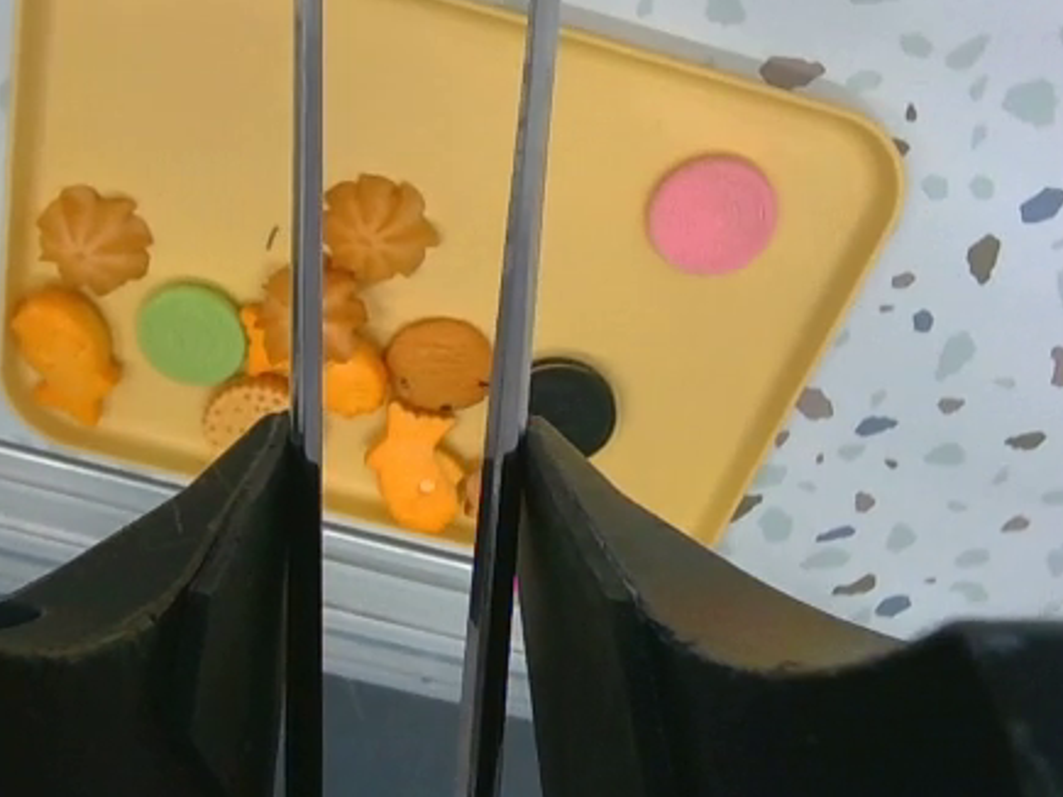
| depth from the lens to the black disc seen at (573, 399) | 0.374 m. |
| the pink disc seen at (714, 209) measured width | 0.044 m. |
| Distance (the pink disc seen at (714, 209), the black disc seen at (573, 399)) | 0.090 m. |
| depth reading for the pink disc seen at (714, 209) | 0.339 m. |
